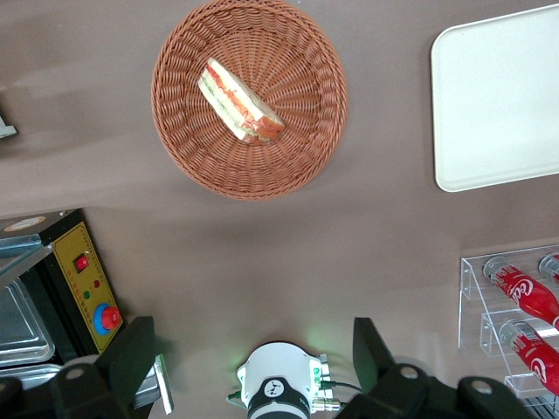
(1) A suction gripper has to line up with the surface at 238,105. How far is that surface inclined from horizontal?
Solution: approximately 42°
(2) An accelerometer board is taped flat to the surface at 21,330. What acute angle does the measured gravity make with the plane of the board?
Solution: approximately 85°
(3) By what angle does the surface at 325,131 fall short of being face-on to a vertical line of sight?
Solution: approximately 59°
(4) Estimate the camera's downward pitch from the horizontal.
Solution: approximately 69°
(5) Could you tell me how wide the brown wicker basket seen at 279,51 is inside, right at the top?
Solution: approximately 27 centimetres
